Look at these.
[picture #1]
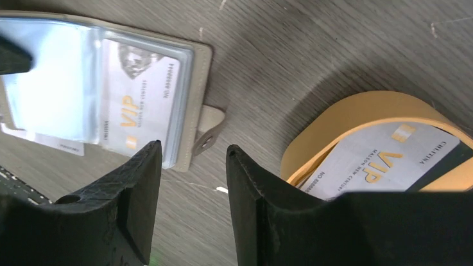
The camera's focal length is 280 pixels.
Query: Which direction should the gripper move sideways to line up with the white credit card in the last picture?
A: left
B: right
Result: B
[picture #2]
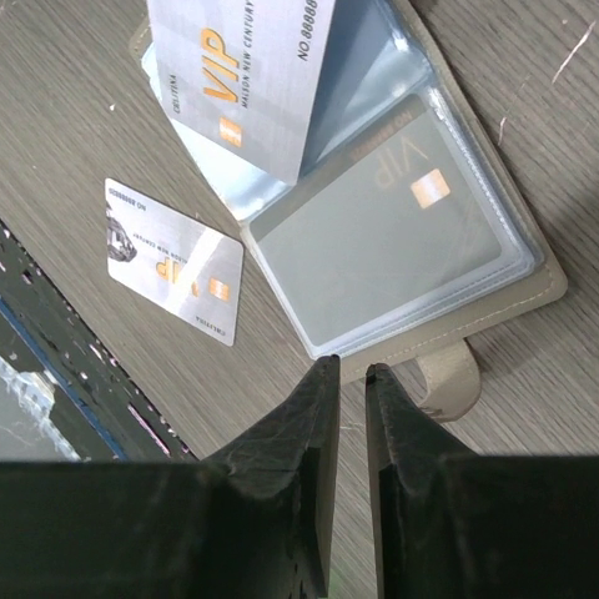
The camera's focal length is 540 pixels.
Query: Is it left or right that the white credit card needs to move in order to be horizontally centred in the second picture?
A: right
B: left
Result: A
